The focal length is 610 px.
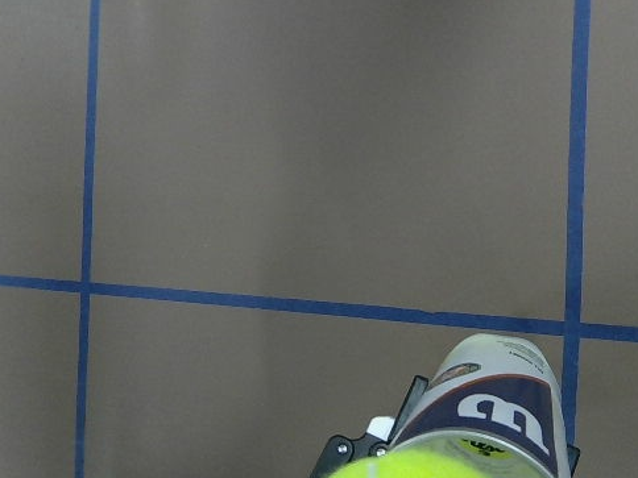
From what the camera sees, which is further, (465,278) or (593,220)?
(465,278)

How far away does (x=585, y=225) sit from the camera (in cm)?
38.9

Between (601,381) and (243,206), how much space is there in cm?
28.9

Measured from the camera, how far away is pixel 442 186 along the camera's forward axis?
0.424 m

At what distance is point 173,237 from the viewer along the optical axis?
1.666 feet

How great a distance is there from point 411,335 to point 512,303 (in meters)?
0.074

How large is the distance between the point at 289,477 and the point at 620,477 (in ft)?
0.776

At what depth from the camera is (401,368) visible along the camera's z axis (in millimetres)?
435

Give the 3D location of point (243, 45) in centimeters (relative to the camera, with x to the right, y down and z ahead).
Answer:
(-5.9, -15.2, 48.4)

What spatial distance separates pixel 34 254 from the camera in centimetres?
56.3

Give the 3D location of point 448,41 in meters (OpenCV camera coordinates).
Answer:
(0.091, -0.139, 0.423)

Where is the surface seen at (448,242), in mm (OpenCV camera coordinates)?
(91, 3, 423)

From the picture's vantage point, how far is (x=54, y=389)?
0.554 meters

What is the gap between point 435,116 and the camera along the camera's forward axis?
1.399 feet

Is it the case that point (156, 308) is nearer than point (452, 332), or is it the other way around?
point (452, 332)

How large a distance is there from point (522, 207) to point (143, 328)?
0.322m

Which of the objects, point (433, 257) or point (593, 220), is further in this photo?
point (433, 257)

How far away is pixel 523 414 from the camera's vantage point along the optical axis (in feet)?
0.652

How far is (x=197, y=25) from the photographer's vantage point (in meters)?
0.499

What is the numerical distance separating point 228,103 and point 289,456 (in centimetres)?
28.0

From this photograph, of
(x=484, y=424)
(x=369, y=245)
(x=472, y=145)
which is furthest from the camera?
(x=369, y=245)

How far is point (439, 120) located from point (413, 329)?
15.0 centimetres

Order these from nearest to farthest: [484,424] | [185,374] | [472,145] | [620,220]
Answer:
[484,424], [620,220], [472,145], [185,374]
